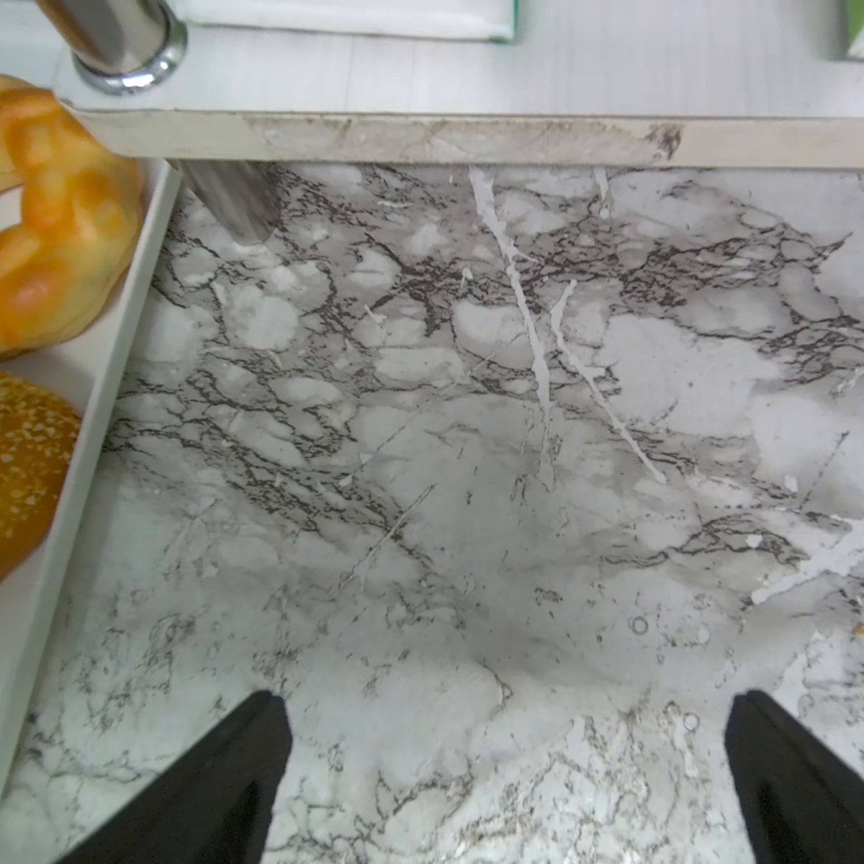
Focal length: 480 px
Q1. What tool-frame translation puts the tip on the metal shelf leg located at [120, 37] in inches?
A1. 3.7 in to the left / 4.6 in up / 3.5 in forward

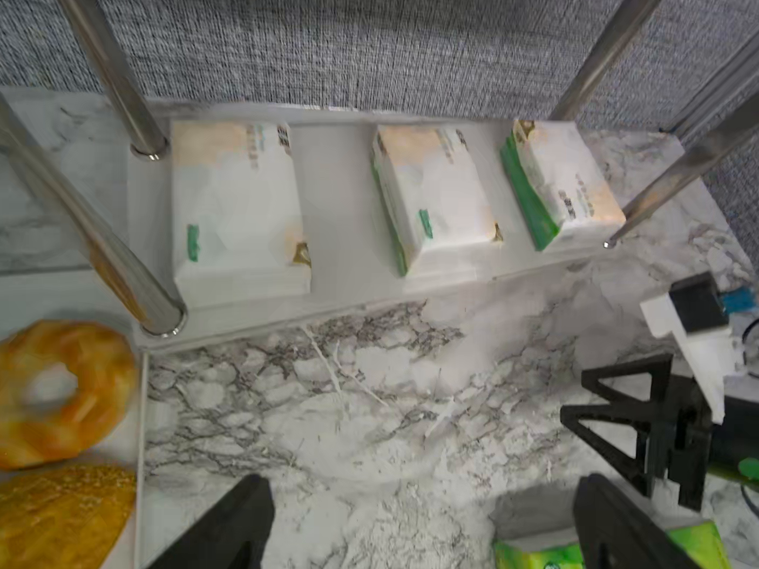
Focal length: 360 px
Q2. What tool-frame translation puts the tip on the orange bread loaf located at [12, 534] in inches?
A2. 9.5 in to the left / 5.3 in down / 2.7 in forward

